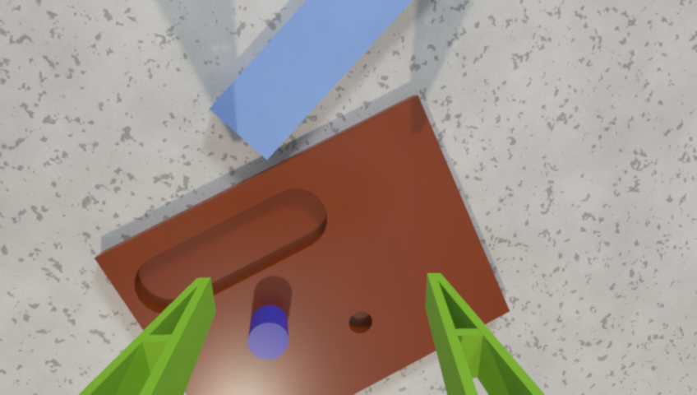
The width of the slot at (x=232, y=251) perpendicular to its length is 1.1 inches.
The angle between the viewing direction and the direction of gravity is 15 degrees.
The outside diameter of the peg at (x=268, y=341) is 0.7 inches.
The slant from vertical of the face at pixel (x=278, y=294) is 90 degrees.
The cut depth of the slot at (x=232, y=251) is 0.2 inches.
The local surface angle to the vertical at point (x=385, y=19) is 90 degrees.
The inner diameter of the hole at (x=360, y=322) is 0.5 inches.
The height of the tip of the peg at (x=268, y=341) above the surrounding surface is 0.7 inches.
